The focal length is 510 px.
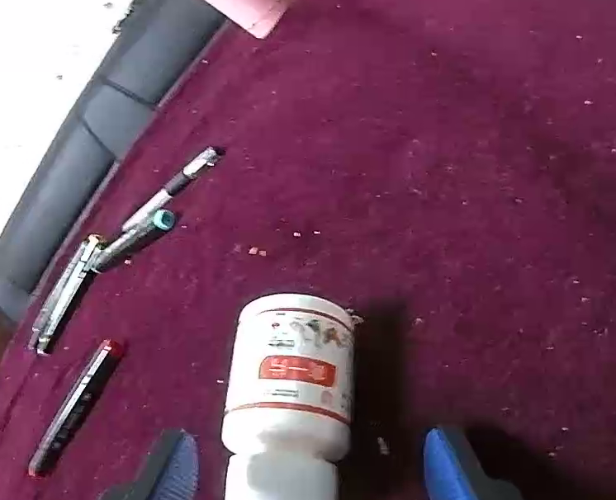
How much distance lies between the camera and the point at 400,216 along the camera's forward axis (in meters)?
0.177

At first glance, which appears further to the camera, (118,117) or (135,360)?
(118,117)

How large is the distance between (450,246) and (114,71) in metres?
1.471

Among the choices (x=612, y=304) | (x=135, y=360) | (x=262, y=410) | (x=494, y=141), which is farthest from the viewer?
(x=135, y=360)

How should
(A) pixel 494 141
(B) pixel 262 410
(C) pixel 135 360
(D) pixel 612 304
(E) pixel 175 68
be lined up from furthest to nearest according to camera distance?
(E) pixel 175 68
(C) pixel 135 360
(A) pixel 494 141
(B) pixel 262 410
(D) pixel 612 304

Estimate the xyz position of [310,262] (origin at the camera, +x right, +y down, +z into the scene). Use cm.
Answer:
(0.1, 0.5, 20.7)

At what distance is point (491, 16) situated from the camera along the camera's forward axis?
189 mm

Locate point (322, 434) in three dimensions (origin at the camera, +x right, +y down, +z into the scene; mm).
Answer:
(4, 49, 130)

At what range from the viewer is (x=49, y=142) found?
1.624m

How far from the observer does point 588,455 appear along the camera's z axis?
3.54 inches

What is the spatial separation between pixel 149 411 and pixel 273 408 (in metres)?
0.149

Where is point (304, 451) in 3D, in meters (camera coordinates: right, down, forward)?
(-0.001, 0.054, 0.128)

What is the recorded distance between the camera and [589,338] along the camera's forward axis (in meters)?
0.104

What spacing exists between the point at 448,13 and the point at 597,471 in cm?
20.3

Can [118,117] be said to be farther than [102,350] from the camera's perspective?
Yes

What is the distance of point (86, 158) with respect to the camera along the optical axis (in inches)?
57.00

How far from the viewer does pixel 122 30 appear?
4.555ft

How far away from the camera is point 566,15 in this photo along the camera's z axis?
15.5 centimetres

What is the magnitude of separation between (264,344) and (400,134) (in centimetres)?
10.7

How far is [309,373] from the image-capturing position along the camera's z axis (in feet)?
0.453

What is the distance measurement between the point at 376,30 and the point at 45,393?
0.450 metres

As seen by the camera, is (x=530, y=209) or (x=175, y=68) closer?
(x=530, y=209)

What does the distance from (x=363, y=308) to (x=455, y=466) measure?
0.266 ft
